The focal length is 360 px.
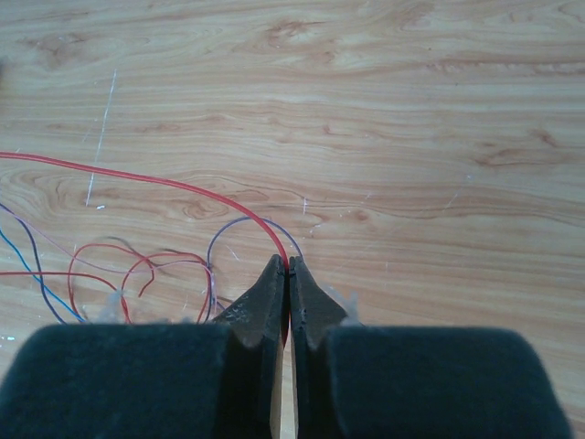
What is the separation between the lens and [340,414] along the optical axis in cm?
3.0

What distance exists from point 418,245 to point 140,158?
278mm

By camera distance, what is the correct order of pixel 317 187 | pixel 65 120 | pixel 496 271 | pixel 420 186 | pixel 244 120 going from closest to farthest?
1. pixel 496 271
2. pixel 420 186
3. pixel 317 187
4. pixel 244 120
5. pixel 65 120

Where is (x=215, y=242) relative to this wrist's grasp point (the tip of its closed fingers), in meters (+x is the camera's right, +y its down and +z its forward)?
(-0.058, 0.003, 0.159)

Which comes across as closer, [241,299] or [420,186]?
[241,299]

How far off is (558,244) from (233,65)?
31.7 cm

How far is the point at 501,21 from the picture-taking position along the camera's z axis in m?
0.29

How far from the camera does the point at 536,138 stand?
0.25 m

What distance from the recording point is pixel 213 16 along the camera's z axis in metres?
0.39

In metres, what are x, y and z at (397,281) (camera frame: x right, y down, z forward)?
(0.077, 0.046, 0.255)

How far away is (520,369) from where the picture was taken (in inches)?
1.25

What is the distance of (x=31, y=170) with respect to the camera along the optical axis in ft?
1.33

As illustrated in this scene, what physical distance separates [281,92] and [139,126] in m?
0.16

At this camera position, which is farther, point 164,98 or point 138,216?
point 164,98

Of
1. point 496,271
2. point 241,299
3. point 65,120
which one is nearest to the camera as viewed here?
point 241,299

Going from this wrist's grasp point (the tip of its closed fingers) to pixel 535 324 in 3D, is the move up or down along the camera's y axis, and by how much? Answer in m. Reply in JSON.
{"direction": "down", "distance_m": 0.048}

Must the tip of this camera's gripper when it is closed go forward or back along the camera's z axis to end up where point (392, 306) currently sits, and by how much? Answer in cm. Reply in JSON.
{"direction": "forward", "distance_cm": 10.2}

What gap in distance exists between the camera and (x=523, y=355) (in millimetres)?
33

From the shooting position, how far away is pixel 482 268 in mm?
241

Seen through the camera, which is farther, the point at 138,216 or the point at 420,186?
the point at 138,216

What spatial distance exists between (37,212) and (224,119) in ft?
0.76

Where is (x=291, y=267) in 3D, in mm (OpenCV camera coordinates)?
(0, 18, 129)

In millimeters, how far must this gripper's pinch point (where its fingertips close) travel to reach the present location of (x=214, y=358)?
117

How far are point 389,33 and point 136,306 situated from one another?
1.087ft

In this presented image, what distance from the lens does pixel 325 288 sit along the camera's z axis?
0.881 ft

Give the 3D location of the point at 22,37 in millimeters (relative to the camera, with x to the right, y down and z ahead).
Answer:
(-371, -250, 489)

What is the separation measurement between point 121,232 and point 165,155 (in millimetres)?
86
